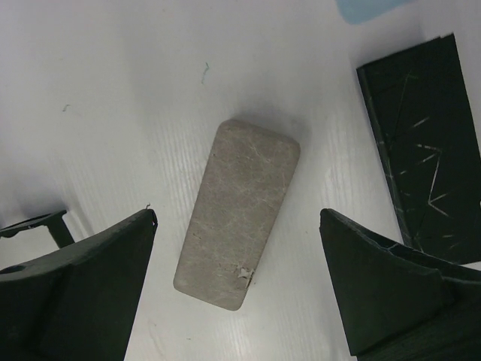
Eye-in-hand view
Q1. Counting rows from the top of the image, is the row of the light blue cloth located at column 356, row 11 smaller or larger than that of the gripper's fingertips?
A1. smaller

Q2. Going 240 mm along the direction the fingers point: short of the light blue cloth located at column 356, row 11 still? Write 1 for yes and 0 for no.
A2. 0

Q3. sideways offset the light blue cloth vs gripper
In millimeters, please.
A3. 88 mm to the right

